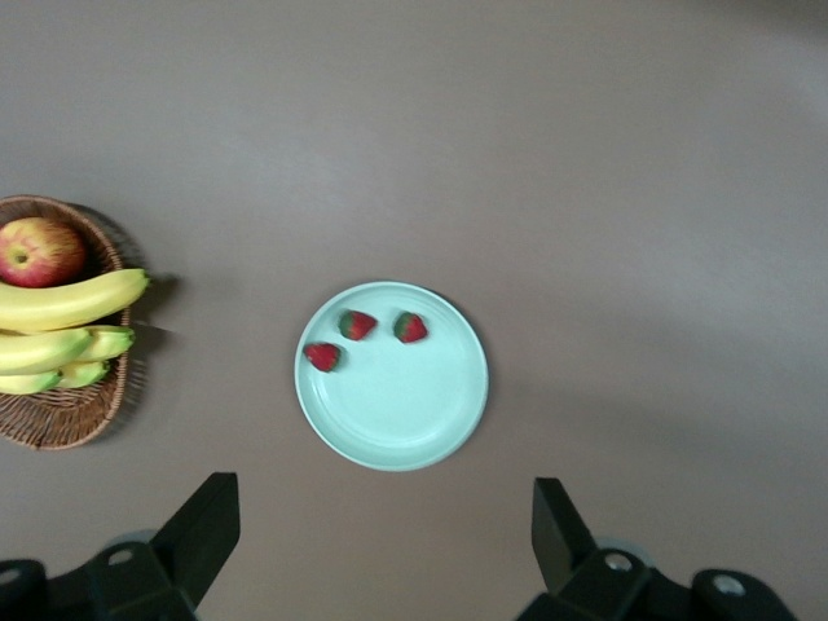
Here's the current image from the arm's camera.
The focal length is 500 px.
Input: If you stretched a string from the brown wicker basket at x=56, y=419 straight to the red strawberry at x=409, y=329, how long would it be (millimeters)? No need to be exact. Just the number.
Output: 428
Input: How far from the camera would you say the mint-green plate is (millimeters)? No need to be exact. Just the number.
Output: 539
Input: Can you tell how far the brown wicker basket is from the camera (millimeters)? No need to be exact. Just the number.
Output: 574
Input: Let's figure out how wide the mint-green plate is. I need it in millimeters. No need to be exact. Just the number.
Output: 199
